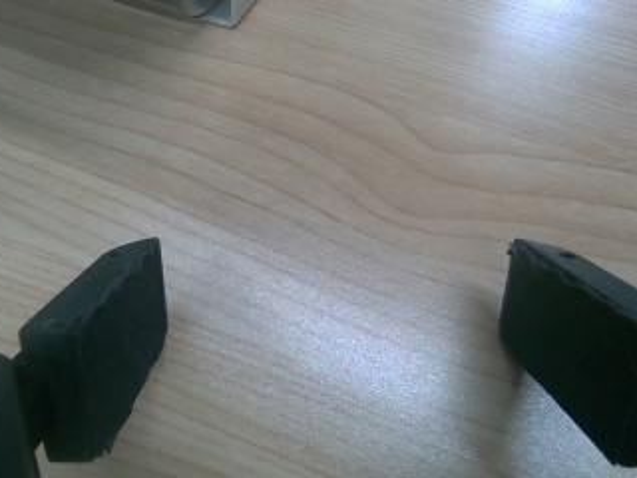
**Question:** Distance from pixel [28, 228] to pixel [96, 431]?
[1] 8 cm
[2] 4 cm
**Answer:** 1

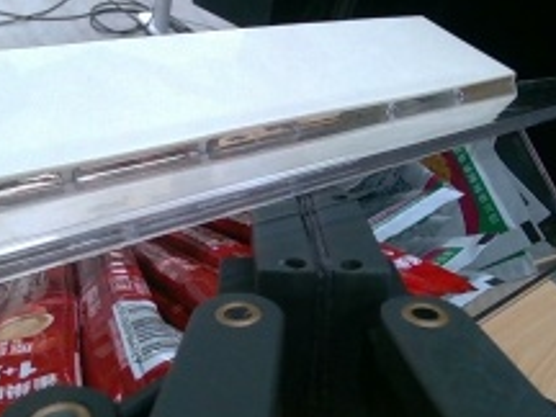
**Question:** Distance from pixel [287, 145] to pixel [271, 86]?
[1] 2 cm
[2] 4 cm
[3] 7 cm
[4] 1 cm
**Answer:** 2

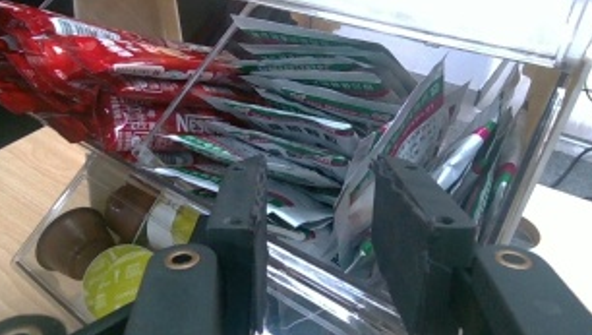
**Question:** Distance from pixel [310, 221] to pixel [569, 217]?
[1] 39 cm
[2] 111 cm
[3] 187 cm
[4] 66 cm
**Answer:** 1

